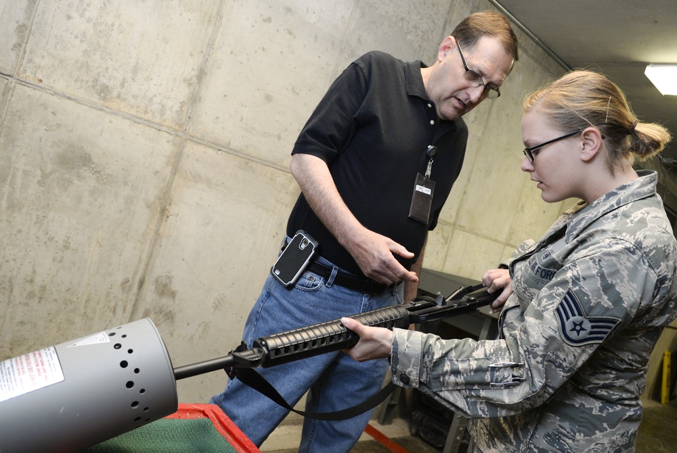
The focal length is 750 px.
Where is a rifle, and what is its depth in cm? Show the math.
Pixel: (339, 333)
Edges: (174, 376), (499, 292)
Span in pixels = √((499 - 174)² + (376 - 292)²) = 336 px
Actual span ≈ 62.2 cm
Depth = focal length × actual span / span in pixels = 750 × 62.2 / 336 = 138.8 cm
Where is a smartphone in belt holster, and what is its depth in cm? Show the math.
Pixel: (294, 258)
Edges: (279, 282), (309, 234)
Span in pixels = √((309 - 279)² + (282 - 234)²) = 57 px
Actual span ≈ 12.7 cm
Depth = focal length × actual span / span in pixels = 750 × 12.7 / 57 = 167.1 cm
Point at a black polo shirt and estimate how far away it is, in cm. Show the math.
Pixel: (378, 153)
Edges: (360, 273), (392, 57)
Span in pixels = √((392 - 360)² + (273 - 57)²) = 218 px
Actual span ≈ 50.4 cm
Depth = focal length × actual span / span in pixels = 750 × 50.4 / 218 = 173.4 cm
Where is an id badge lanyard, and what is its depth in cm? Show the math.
Pixel: (423, 191)
Edges: (418, 221), (432, 145)
Span in pixels = √((432 - 418)² + (221 - 145)²) = 77 px
Actual span ≈ 18.3 cm
Depth = focal length × actual span / span in pixels = 750 × 18.3 / 77 = 178.2 cm
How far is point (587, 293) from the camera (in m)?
1.257
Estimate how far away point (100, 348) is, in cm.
113.2
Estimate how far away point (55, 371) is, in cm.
109.2
